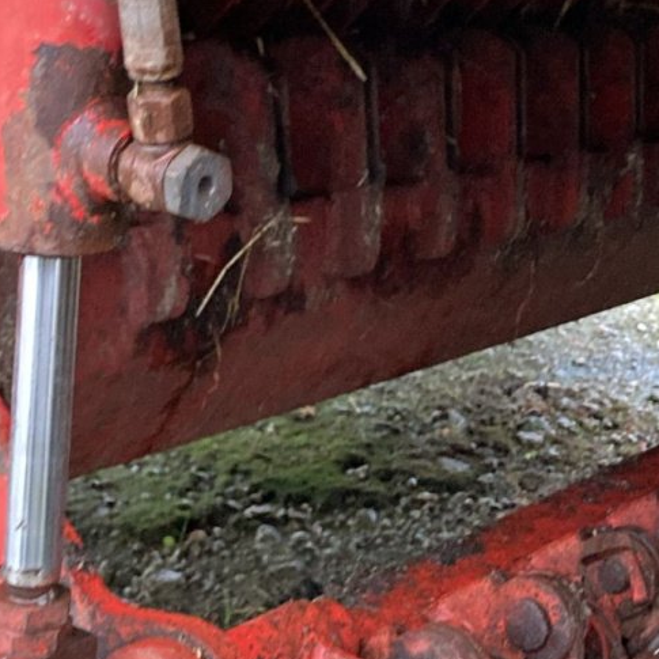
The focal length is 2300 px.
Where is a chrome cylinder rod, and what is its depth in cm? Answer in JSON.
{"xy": [42, 419], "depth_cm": 92.6}
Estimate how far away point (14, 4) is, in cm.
92.3
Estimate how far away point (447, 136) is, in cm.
138.5
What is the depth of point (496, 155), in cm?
142.6
